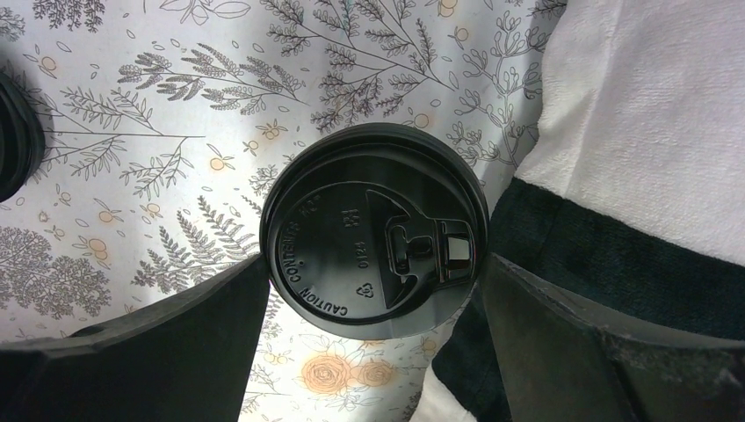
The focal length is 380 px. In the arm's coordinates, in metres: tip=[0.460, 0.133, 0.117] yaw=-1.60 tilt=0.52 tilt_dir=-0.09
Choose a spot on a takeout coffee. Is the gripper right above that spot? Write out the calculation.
Takeout coffee: pixel (372, 232)
Spot straight below the gripper: (374, 262)
Offset right in the image ≈ 0.000 m
Offset up in the image ≈ 0.015 m
Image right, in the arm's axes = (cos(yaw), sin(yaw)) = (cos(-1.60), sin(-1.60)) = (-0.029, -1.000)
Image up, in the arm's axes = (-sin(yaw), cos(yaw)) = (1.000, -0.029)
Move = offset right × image right + offset up × image up = 0.000 × (-0.029, -1.000) + 0.015 × (1.000, -0.029) = (0.015, 0.000) m
Target = tip + move = (0.460, 0.133) + (0.015, 0.000) = (0.475, 0.133) m
Length of the move = √(0.015² + 0.000²) = 0.015 m
Lined up (within 0.02 m)? 0.015 < 0.02, so yes
